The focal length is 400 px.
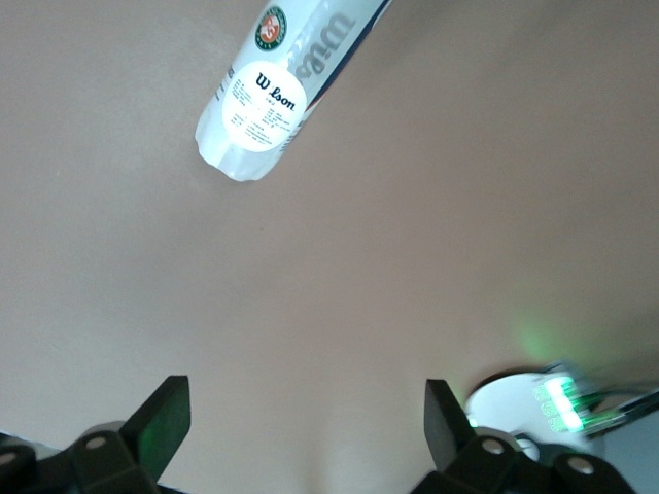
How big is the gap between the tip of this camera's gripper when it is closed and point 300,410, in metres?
0.541

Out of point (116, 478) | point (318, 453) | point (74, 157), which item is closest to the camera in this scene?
point (116, 478)

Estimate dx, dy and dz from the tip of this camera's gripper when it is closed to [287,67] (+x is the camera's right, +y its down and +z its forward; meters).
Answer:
(-0.023, -0.198, 0.128)

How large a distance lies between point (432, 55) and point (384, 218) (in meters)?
0.172

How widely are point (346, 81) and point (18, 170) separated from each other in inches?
13.56

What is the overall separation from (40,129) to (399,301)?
1.433ft

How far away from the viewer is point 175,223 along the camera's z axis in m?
0.447

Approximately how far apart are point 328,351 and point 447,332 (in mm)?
171

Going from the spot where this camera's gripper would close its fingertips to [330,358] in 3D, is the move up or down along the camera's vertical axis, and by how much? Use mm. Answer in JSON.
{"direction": "down", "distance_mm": 96}

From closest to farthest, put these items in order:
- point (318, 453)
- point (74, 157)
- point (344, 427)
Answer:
point (74, 157)
point (344, 427)
point (318, 453)

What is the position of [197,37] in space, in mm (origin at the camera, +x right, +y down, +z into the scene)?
(-117, -184, 340)

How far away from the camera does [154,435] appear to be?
0.124m

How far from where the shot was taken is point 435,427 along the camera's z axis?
0.440 feet

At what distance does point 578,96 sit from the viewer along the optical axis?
380 mm

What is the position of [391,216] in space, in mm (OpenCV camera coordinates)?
(67, -39, 451)

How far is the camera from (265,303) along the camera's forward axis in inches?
20.53

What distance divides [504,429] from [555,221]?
31.8 cm

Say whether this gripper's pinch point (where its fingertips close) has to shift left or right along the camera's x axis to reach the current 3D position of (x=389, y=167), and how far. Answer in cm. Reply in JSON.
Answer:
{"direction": "right", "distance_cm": 7.0}

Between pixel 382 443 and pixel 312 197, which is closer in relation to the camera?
pixel 312 197

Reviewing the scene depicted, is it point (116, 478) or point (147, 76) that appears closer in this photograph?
point (116, 478)

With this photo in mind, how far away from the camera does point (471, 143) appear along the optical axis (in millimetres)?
404

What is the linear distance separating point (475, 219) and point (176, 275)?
0.363 meters

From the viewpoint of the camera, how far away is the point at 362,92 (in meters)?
0.373

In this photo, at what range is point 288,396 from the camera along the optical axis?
64.0 cm

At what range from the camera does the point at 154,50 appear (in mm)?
345

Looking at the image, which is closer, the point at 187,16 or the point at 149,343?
the point at 187,16

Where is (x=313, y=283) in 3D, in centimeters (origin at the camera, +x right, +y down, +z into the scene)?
(-2.4, 4.0, 50.4)
